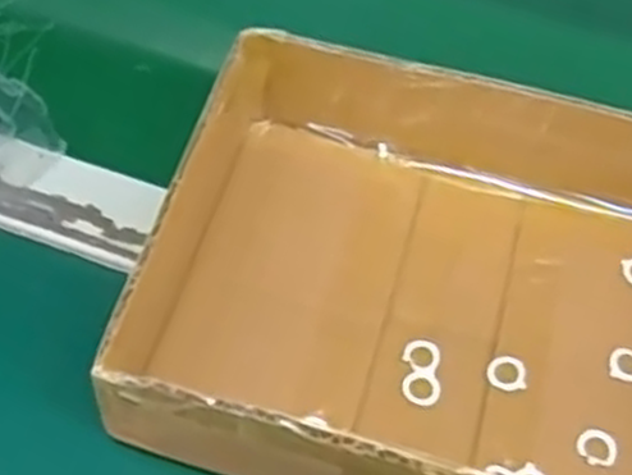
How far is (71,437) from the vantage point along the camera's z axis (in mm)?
344

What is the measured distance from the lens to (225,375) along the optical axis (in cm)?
34.8

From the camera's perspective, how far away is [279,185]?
0.399m

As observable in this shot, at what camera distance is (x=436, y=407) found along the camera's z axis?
13.84 inches

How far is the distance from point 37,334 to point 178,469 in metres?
0.074

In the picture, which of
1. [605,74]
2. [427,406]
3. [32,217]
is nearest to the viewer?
[427,406]

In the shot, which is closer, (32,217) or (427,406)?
(427,406)

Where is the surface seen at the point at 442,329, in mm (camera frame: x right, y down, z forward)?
(46, 34, 369)

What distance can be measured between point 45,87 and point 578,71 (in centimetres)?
28.1

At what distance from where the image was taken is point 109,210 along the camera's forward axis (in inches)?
15.54

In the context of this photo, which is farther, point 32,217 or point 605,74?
point 605,74

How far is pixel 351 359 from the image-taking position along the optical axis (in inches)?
14.11

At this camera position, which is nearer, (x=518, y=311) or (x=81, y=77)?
(x=518, y=311)

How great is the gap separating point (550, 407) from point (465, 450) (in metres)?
0.035

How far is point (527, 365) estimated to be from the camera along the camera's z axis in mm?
359

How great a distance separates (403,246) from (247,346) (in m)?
0.076

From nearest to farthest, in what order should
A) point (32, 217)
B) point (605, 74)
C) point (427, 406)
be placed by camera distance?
point (427, 406) → point (32, 217) → point (605, 74)

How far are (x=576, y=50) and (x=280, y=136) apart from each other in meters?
0.198

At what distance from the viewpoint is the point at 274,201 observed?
39.5 cm

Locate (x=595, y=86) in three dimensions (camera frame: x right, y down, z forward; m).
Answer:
(0.146, -0.080, 0.517)

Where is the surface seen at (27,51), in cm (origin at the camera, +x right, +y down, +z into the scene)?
(-12.3, -7.9, 40.1)

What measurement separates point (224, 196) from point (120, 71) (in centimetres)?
8.8

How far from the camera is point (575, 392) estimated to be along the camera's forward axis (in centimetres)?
35.5
